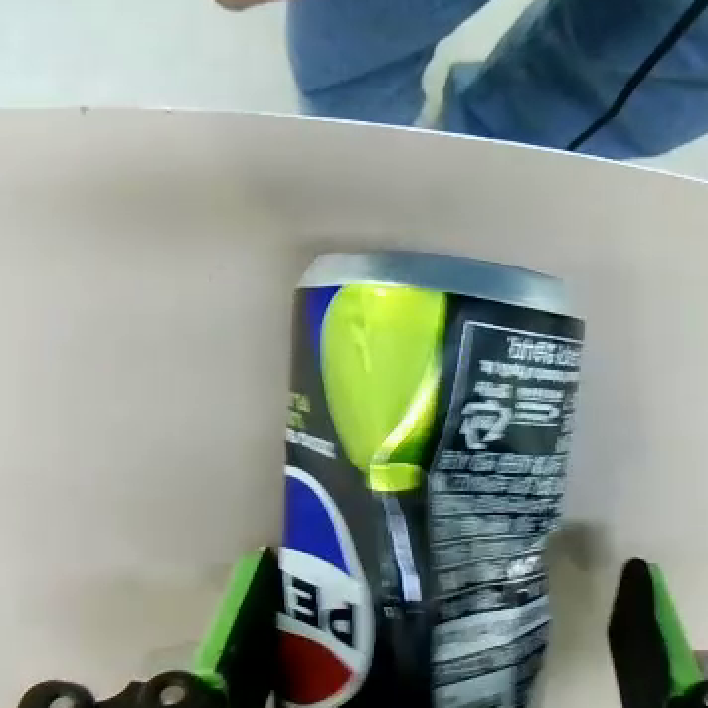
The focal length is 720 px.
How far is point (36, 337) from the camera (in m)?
0.141
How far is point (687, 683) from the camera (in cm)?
10.1
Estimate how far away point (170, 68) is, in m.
0.892
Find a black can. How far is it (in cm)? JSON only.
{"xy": [434, 362], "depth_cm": 10.0}
